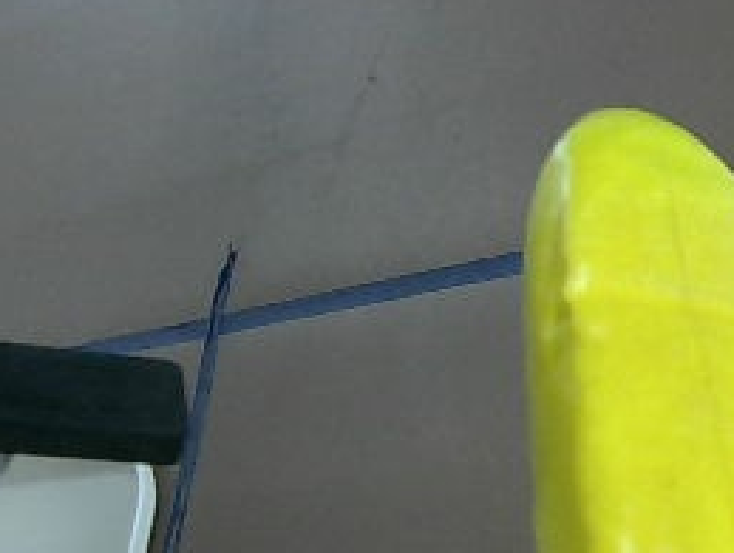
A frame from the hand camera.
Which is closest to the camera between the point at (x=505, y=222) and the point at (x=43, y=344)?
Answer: The point at (x=505, y=222).
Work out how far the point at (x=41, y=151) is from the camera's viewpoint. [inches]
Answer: 31.1 inches.
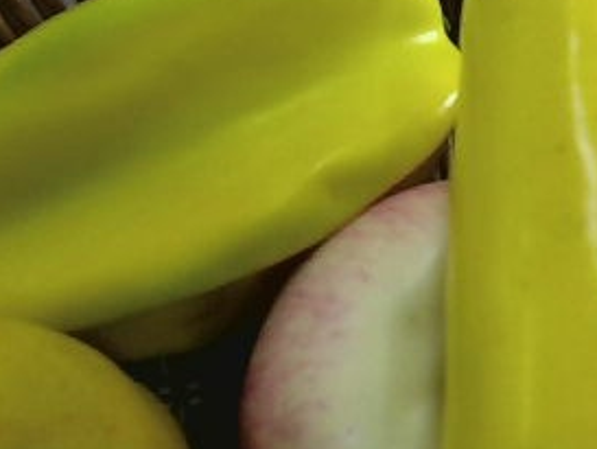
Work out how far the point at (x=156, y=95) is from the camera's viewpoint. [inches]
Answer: 6.5 inches.
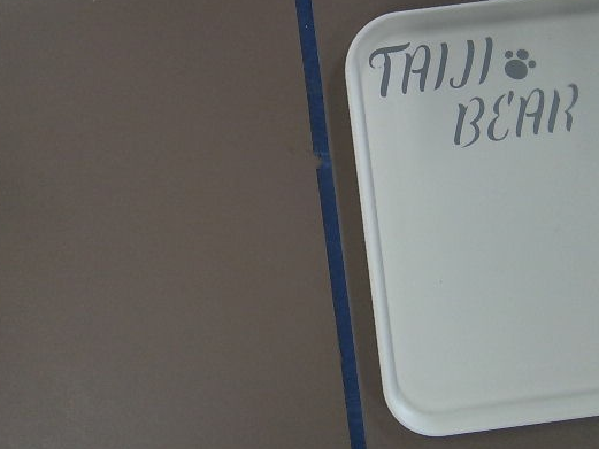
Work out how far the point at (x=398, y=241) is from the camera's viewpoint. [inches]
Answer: 13.6 inches.
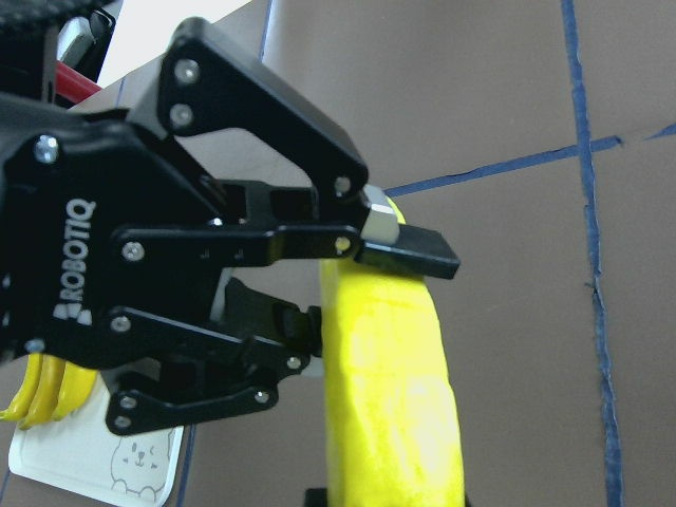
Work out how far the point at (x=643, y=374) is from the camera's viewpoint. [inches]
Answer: 12.0 inches.
